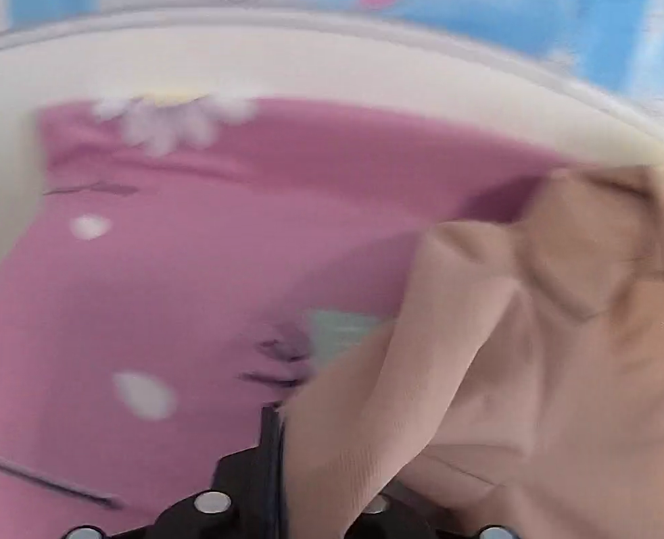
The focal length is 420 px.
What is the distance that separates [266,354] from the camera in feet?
0.762

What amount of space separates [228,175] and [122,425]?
0.865 feet

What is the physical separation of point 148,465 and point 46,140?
34.0 cm

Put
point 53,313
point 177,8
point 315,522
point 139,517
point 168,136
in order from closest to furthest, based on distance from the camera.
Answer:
point 315,522 → point 139,517 → point 53,313 → point 177,8 → point 168,136

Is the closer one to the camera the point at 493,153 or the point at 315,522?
the point at 315,522

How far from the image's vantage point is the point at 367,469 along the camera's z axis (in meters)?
0.075

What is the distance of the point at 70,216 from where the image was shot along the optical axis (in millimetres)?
296

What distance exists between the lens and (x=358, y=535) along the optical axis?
0.069 m

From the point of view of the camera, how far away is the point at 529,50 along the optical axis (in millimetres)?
324

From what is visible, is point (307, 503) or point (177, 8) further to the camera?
point (177, 8)

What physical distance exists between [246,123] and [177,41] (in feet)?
0.334

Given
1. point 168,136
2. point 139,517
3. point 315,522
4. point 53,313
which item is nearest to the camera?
point 315,522

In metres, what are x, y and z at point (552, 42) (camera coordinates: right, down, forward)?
(0.214, -0.221, 0.315)

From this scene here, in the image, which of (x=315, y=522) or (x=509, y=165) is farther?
(x=509, y=165)

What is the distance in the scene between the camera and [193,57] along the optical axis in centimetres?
32.3

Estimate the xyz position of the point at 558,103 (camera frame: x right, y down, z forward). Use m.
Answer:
(0.234, -0.174, 0.358)

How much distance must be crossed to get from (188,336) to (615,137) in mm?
475

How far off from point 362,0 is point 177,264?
0.265 metres

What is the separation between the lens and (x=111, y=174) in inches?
14.49

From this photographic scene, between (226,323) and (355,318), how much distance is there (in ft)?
0.266

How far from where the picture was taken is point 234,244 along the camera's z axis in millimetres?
297

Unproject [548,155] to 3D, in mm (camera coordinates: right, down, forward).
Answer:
(230, -126, 388)

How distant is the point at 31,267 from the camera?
24.7 cm
